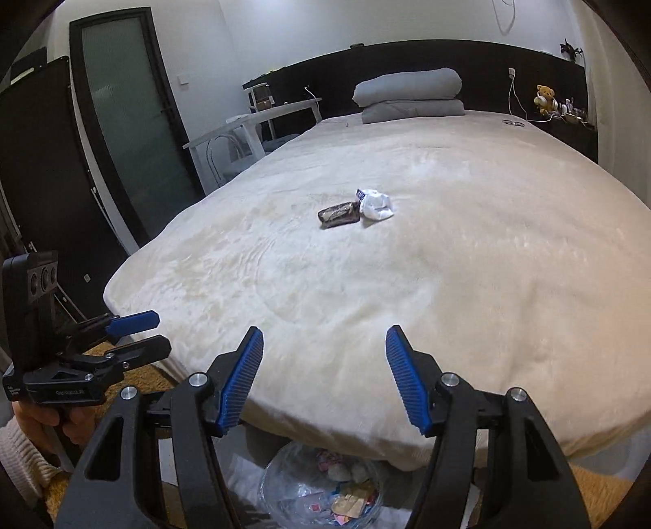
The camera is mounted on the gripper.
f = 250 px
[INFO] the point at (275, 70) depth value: 1.652 metres
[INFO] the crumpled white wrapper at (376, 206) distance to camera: 0.338 metres
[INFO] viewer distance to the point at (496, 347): 0.175 metres
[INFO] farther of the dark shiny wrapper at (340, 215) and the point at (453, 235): the dark shiny wrapper at (340, 215)
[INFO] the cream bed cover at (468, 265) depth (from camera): 0.253 metres
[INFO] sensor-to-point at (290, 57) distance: 1.541 metres
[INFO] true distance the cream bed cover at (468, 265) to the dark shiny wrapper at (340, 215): 0.196 metres
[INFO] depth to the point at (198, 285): 0.367 metres
